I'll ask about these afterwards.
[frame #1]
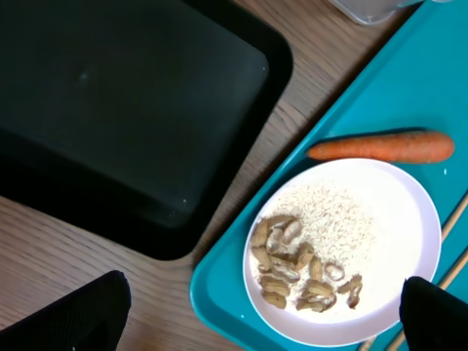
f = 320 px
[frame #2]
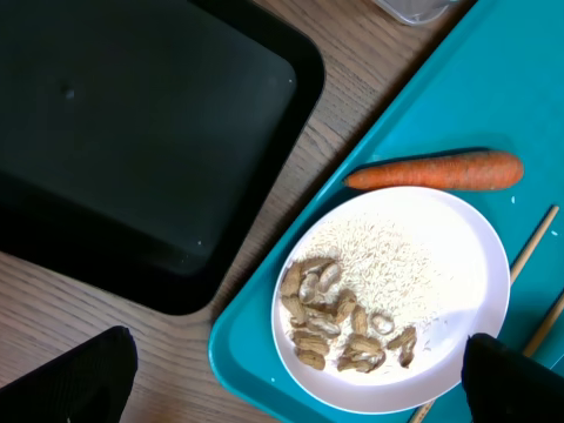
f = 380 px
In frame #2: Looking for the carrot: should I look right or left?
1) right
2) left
1) right

